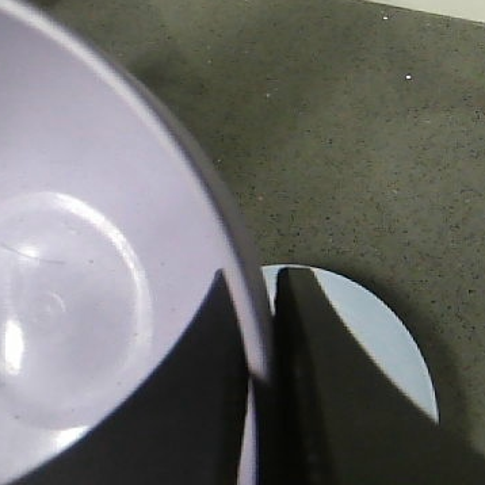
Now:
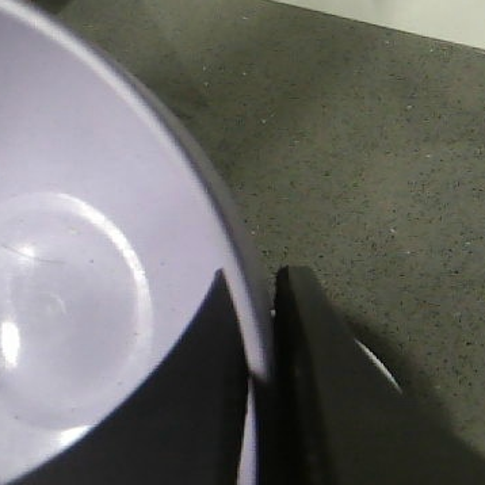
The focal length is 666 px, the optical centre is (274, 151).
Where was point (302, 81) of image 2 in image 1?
[304, 57]
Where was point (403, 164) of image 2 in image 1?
[403, 130]
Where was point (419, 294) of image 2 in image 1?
[422, 248]
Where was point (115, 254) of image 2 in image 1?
moved
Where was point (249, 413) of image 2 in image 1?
on the gripper
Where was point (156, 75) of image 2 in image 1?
[160, 55]
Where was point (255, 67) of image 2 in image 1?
[257, 45]
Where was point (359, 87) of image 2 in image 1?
[359, 60]
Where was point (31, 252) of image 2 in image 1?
moved
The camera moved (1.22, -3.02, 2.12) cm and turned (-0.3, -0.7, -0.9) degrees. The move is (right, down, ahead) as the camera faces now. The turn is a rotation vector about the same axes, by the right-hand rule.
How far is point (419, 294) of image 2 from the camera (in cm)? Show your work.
Same point in image 1: (422, 248)
Lens distortion: small
Corrected for the turn = (422, 248) rotated by (0.3, 0.7, 0.9) degrees = (429, 247)
Disparity in y = 247 − 294 = -47 px
Pixels from centre = 247 − 151 = 96 px
Depth = (focal length × move down − pixels from centre × move ahead) ÷ disparity = (666 × (-3.02) − 96 × 2.12) ÷ (-47) = (-2011.32 − 203.52) ÷ (-47) = -2214.84 ÷ (-47) = 47.1 cm
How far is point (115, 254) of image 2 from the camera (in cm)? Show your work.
Same point in image 1: it moved, so can't triangulate
Depth ≈ 14.5 cm
